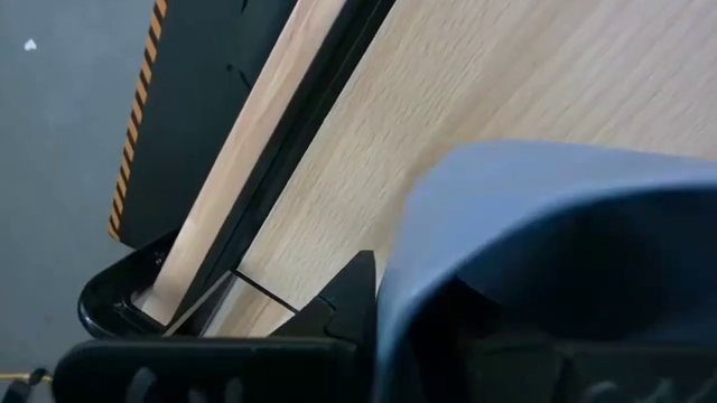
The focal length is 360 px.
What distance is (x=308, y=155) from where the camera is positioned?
0.499ft

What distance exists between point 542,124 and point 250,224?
134 millimetres

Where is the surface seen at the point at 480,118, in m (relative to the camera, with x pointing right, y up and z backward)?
(0.045, 0.033, -0.138)

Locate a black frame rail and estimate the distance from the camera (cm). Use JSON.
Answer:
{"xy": [280, 168], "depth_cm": 16.6}

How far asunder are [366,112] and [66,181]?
1323 millimetres

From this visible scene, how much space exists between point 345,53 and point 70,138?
4.158 feet

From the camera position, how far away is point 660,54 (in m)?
0.124

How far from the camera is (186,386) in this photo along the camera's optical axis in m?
0.035

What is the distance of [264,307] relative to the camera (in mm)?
201

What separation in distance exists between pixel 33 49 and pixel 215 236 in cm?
125.3

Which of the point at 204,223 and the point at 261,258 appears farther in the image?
the point at 204,223

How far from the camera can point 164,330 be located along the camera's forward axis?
0.217 metres

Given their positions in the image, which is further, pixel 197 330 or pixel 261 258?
pixel 197 330

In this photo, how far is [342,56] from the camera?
0.152 metres

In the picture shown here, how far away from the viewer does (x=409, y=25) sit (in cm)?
13.3

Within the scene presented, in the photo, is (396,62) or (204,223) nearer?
(396,62)

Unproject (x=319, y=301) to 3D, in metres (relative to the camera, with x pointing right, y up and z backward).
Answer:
(-0.008, -0.019, -0.072)

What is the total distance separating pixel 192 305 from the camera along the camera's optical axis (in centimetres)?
21.4
